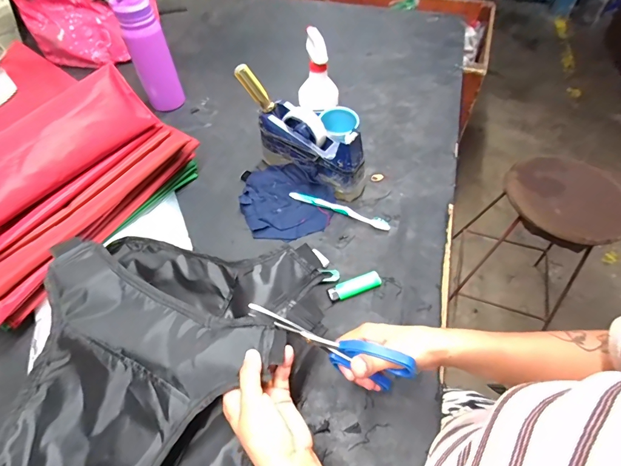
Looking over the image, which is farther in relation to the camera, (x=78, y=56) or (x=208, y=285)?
(x=78, y=56)

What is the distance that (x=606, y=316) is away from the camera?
4.368ft

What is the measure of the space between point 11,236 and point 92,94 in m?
0.228

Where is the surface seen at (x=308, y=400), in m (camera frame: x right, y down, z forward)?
(-0.003, 0.209, 0.436)

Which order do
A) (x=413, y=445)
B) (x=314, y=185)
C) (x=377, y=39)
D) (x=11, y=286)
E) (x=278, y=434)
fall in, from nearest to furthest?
1. (x=278, y=434)
2. (x=413, y=445)
3. (x=11, y=286)
4. (x=314, y=185)
5. (x=377, y=39)

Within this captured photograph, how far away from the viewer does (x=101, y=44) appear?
2.890 feet

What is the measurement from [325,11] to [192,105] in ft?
1.687

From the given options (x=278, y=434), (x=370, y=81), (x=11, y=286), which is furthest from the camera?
(x=370, y=81)

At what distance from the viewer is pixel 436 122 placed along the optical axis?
759 millimetres

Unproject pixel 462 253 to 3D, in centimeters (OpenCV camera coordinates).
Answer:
(63.9, 8.5, 147.6)

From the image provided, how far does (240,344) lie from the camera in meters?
0.368

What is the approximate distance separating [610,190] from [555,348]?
915mm

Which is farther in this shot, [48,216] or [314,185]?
[314,185]

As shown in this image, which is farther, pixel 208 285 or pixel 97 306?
pixel 208 285

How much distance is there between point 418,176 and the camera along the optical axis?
0.668m

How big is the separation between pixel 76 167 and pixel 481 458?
575 millimetres

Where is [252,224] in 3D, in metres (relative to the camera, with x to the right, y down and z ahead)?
(-0.100, -0.014, 0.605)

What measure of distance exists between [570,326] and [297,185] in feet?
4.312

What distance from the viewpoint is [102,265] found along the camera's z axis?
1.419 feet

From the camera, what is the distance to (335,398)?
0.438 metres

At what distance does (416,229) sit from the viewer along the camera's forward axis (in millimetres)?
589

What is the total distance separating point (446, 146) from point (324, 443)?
1.896 ft

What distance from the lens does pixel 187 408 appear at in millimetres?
353
